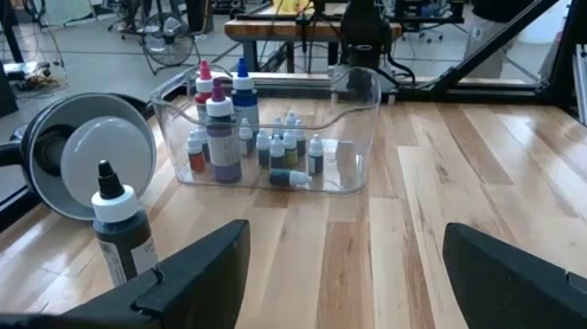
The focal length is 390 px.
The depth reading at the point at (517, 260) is 75mm.
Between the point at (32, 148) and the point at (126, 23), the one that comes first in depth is the point at (32, 148).
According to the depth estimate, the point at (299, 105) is 701mm from the camera.
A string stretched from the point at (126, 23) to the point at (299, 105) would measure 5016mm.
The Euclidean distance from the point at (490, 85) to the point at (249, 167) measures 531mm.
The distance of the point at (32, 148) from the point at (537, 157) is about 587mm.
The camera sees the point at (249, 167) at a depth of 446mm.
